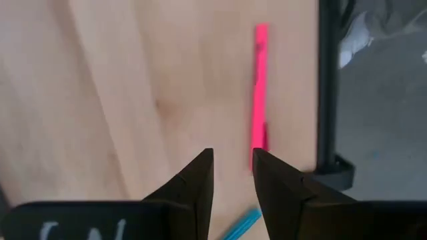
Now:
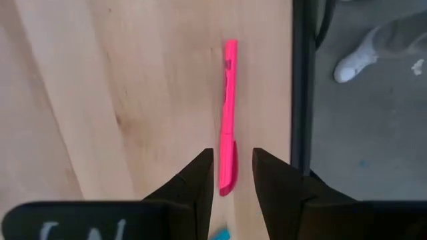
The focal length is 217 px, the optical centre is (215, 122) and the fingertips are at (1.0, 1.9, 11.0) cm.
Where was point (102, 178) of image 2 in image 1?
[141, 159]
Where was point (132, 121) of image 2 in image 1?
[169, 104]
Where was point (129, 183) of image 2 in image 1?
[165, 162]
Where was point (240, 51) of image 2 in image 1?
[271, 35]
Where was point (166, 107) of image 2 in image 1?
[201, 92]
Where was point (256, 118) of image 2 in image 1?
[285, 101]
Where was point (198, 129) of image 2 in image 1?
[230, 113]
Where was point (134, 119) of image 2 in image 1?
[171, 102]
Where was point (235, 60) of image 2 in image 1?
[267, 42]
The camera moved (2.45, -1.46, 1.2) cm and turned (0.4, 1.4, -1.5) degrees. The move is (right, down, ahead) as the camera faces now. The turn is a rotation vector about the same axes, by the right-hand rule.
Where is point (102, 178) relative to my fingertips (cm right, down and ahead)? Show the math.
In image 1: (141, 159)
Lens distortion: small
Corrected for the turn = (141, 159) rotated by (-0.4, -1.4, 1.5) degrees = (134, 159)
Disparity in x = 134 - 102 = 32 px
Pixels from centre = 134 - 215 = -81 px
Depth = (focal length × move right - pixels from centre × move ahead) / disparity = (217 × 2.45 - (-81) × 1.2) / 32 = (531.65 - (-97.2)) / 32 = 628.85 / 32 = 19.7 cm
Right of the camera = (x - centre x) × depth / focal length = (102 - 215) × 19.7 / 217 = -10.3 cm
Down from the camera = (y - centre y) × depth / focal length = (178 - 122) × 19.7 / 217 = 5.1 cm
Offset = (right, down, depth) - fingertips = (-10.3, 5.1, 19.7) - (1.0, 1.9, 11.0) = (-11.3, 3.2, 8.7) cm
Between the fingers? no
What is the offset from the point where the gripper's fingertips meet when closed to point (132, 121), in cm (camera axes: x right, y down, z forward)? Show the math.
In image 1: (169, 104)
Lens distortion: small
Corrected for the turn = (169, 104) rotated by (-0.4, -1.4, 1.5) degrees = (164, 104)
Disparity in x = 164 - 132 = 32 px
Pixels from centre = 164 - 215 = -51 px
Depth = (focal length × move right - pixels from centre × move ahead) / disparity = (217 × 2.45 - (-51) × 1.2) / 32 = (531.65 - (-61.2)) / 32 = 592.85 / 32 = 18.5 cm
Right of the camera = (x - centre x) × depth / focal length = (132 - 215) × 18.5 / 217 = -7.1 cm
Down from the camera = (y - centre y) × depth / focal length = (121 - 122) × 18.5 / 217 = -0.1 cm
Offset = (right, down, depth) - fingertips = (-7.1, -0.1, 18.5) - (1.0, 1.9, 11.0) = (-8.1, -2.0, 7.5) cm
Between the fingers? no
